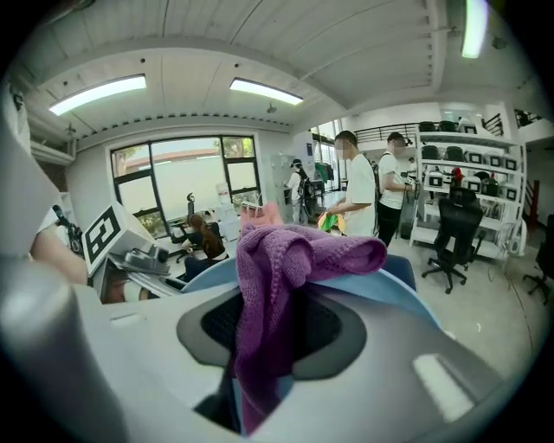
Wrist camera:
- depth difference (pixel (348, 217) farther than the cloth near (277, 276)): 3.1 ft
